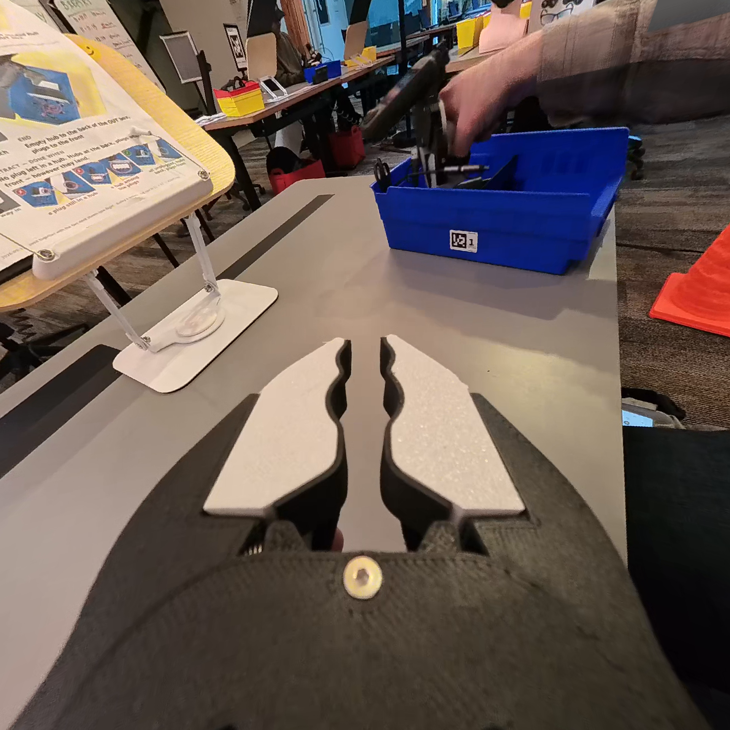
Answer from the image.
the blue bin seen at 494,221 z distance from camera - 38 cm.
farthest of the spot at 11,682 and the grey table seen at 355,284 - The grey table seen at 355,284.
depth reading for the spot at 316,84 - 252 cm.
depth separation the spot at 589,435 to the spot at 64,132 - 7 cm.
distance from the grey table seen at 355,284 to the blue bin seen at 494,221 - 20 cm.
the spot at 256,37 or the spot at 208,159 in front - The spot at 208,159.
